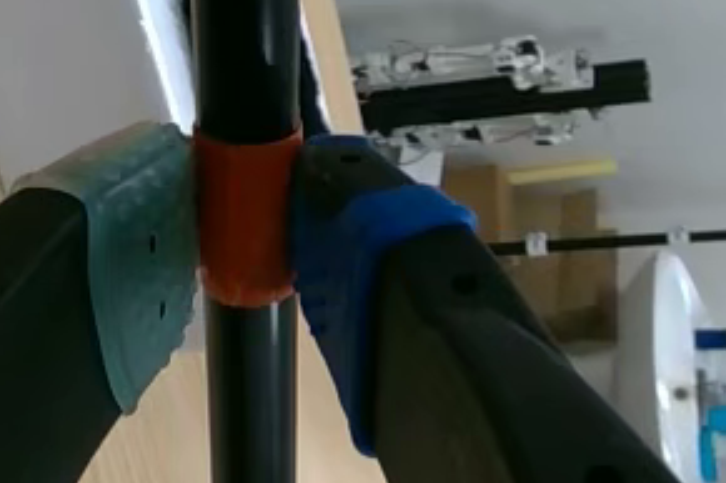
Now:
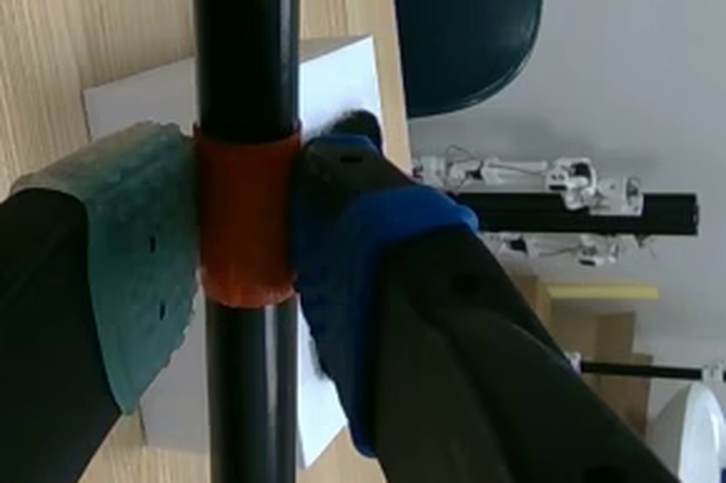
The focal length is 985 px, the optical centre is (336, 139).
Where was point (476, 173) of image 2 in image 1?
[422, 64]
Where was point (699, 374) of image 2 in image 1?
[665, 238]
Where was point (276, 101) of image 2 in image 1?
on the gripper
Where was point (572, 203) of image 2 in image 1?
[521, 84]
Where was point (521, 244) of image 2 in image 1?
[476, 132]
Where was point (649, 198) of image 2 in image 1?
[599, 69]
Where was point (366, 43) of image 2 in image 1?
out of view
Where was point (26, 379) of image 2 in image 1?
on the gripper
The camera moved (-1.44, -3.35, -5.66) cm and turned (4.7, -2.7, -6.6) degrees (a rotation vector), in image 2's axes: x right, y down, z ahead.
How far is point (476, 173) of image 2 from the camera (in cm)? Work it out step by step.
Match in image 1: (422, 64)
Lens distortion: small
Corrected for the turn = (422, 64) rotated by (-4.7, 2.7, 6.6) degrees = (472, 158)
Shift in y = 158 − 173 = -15 px
Pixels from centre = 158 − 139 = 19 px
Depth = (focal length × move down − pixels from centre × move ahead) / shift = (985 × (-3.35) − 19 × (-5.66)) / (-15) = (-3299.75 − (-107.54)) / (-15) = -3192.21 / (-15) = 212.8 cm
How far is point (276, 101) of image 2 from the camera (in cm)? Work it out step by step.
Match in image 1: it moves with the camera, so can't triangulate
Depth ≈ 11.8 cm
